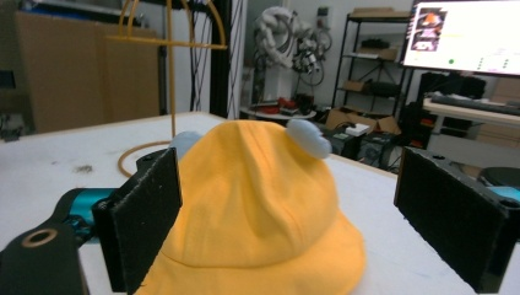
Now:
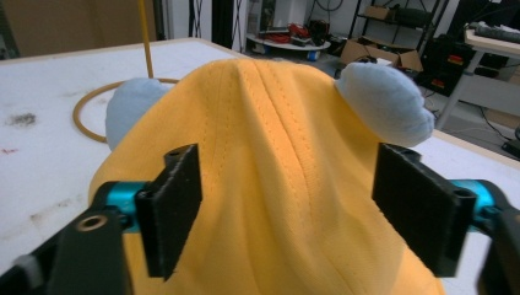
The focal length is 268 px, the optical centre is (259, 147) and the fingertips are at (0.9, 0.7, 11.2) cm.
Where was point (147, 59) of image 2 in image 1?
[172, 124]
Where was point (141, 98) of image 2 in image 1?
[189, 140]
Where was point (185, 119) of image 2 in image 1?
[210, 151]
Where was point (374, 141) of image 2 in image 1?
[306, 157]
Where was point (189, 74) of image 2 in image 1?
[212, 128]
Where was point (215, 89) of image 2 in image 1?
[226, 134]
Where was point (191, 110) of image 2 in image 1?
[213, 146]
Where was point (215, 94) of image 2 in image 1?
[226, 137]
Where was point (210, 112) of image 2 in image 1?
[223, 146]
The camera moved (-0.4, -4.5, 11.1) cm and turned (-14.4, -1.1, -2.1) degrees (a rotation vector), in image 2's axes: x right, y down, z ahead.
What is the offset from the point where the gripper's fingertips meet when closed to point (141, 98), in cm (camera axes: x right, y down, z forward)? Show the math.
Match in image 1: (189, 140)
Lens distortion: small
Corrected for the turn = (189, 140) rotated by (14.4, 1.1, 2.1) degrees = (193, 68)
Shift in x = 193 − 141 = 52 px
Pixels from centre = 193 − 259 = -66 px
Depth = (focal length × move right − pixels from centre × move ahead) / shift = (268 × (-0.4) − (-66) × 11.1) / 52 = (-107.2 − (-732.6)) / 52 = 625.4 / 52 = 12.0 cm
Right of the camera = (x − centre x) × depth / focal length = (141 − 259) × 12.0 / 268 = -5.3 cm
Down from the camera = (y − centre y) × depth / focal length = (98 − 147) × 12.0 / 268 = -2.2 cm
Offset = (right, down, depth) − fingertips = (-5.3, -2.2, 12.0) − (0.9, 0.7, 11.2) = (-6.2, -2.9, 0.8) cm
Between the fingers? no
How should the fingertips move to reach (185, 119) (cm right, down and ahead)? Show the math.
Match in image 1: (210, 151)
Lens distortion: small
Corrected for the turn = (210, 151) rotated by (14.4, 1.1, 2.1) degrees = (215, 81)
Shift in y = 81 − 119 = -38 px
Pixels from centre = 81 − 147 = -66 px
Depth = (focal length × move down − pixels from centre × move ahead) / shift = (268 × (-4.5) − (-66) × 11.1) / (-38) = (-1206 − (-732.6)) / (-38) = -473.4 / (-38) = 12.5 cm
Right of the camera = (x − centre x) × depth / focal length = (185 − 259) × 12.5 / 268 = -3.5 cm
Down from the camera = (y − centre y) × depth / focal length = (119 − 147) × 12.5 / 268 = -1.3 cm
Offset = (right, down, depth) − fingertips = (-3.5, -1.3, 12.5) − (0.9, 0.7, 11.2) = (-4.4, -2.0, 1.3) cm
Between the fingers? no
